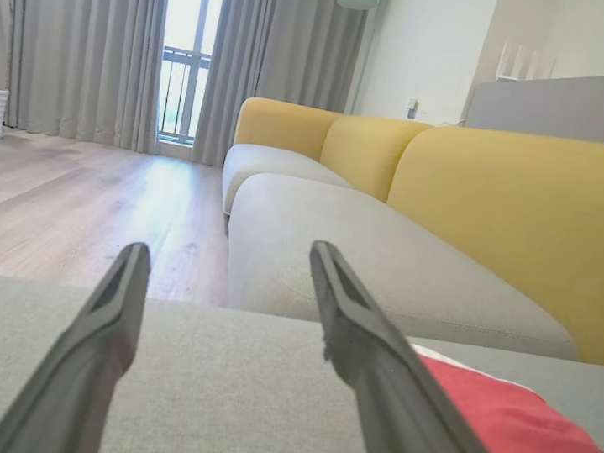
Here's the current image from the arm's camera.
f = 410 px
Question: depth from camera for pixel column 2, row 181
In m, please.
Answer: Maybe 1.809 m.

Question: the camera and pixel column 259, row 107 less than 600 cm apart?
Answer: yes

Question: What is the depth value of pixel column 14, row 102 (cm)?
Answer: About 319.7 cm.

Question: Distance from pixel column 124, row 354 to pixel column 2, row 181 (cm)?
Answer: Just about 226.9 cm.

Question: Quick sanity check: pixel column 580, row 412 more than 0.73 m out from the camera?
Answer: no

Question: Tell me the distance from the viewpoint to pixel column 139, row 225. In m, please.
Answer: It's 1.707 m away.

